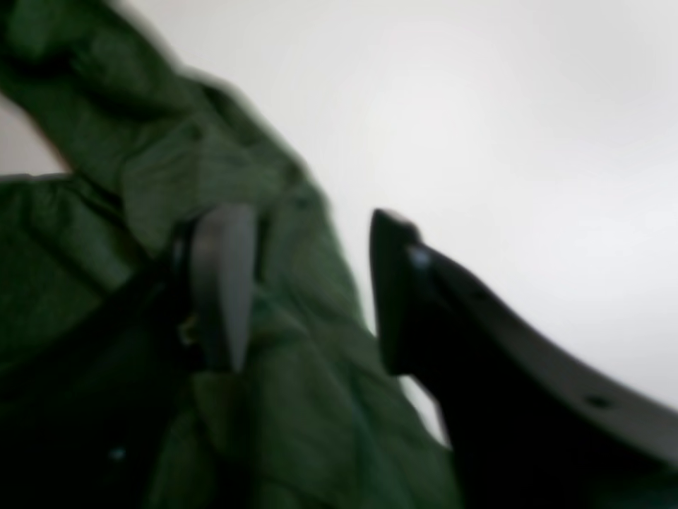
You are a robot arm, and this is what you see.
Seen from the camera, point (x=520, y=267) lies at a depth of 18.6 cm.
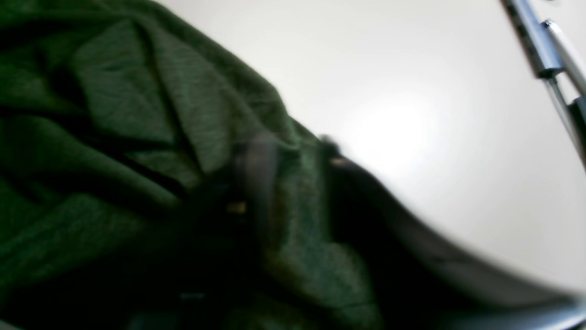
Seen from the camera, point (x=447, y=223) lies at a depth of 17.1 cm.
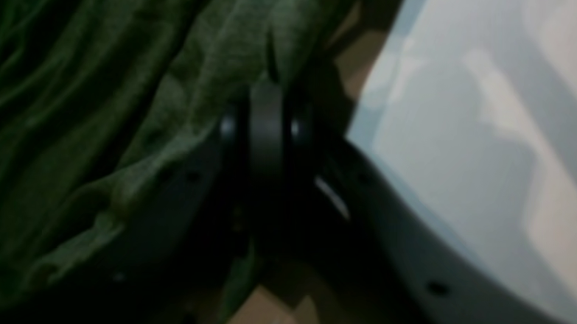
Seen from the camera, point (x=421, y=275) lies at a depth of 6.1 cm.
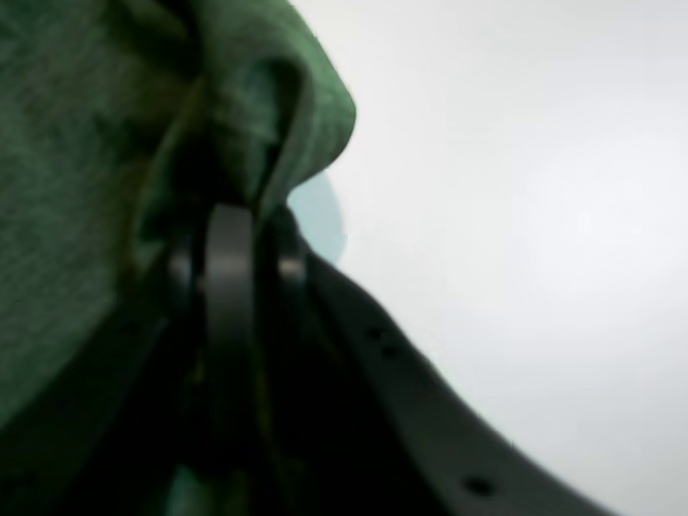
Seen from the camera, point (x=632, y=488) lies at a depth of 12.0 cm.
